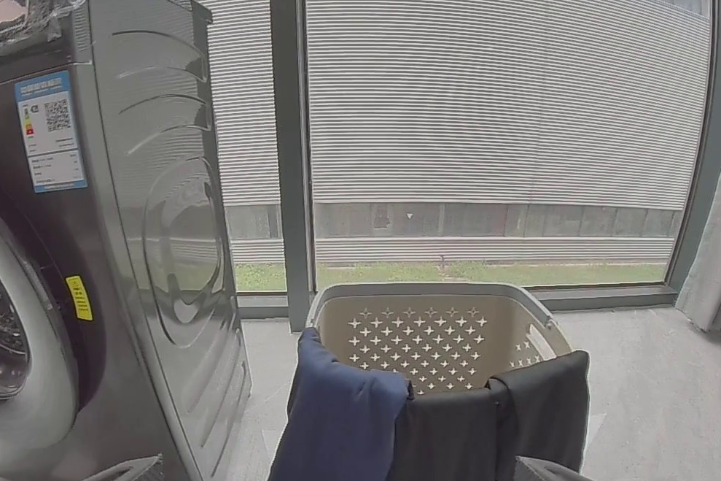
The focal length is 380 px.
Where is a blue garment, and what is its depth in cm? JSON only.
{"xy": [330, 465], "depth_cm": 45.8}
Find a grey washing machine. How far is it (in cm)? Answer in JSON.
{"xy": [24, 141], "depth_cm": 29.6}
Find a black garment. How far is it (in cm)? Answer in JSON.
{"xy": [442, 476], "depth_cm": 45.9}
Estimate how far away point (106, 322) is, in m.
0.385
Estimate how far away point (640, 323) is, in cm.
108.9
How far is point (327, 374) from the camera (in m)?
0.444
